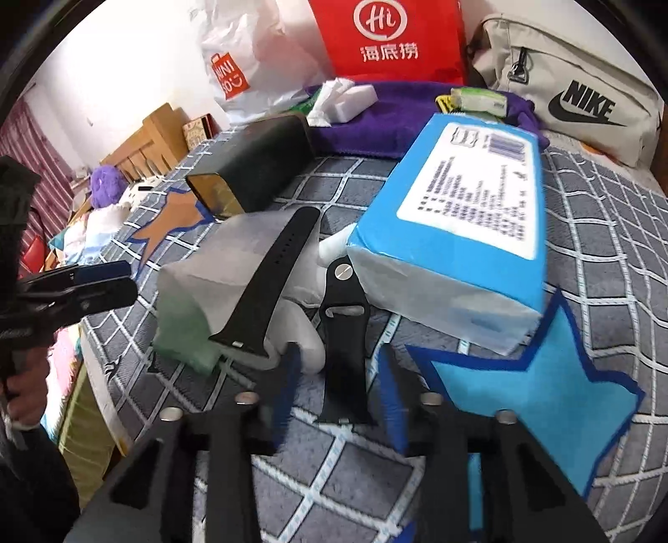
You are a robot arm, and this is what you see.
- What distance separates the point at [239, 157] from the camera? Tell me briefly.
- 19 centimetres or so.
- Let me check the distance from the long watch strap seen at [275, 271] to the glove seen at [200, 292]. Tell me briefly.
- Roughly 5 centimetres.
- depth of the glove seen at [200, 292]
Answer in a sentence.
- Its depth is about 13 centimetres.
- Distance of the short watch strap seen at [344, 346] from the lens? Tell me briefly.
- 14 centimetres, roughly.
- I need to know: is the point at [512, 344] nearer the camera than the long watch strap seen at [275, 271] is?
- yep
